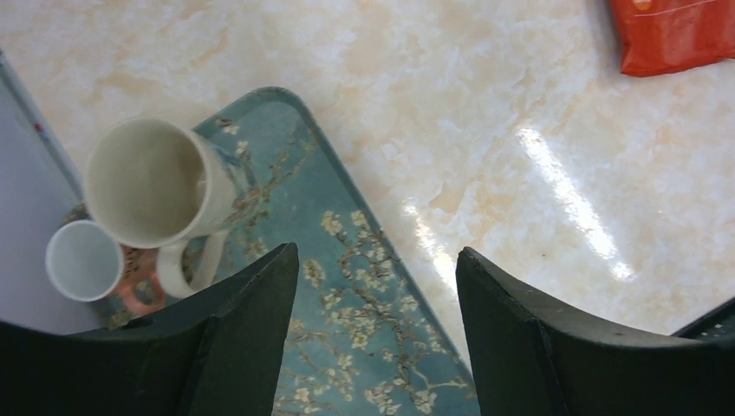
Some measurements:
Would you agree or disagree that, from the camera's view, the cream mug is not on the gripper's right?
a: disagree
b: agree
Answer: b
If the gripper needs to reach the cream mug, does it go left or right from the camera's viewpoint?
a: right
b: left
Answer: b
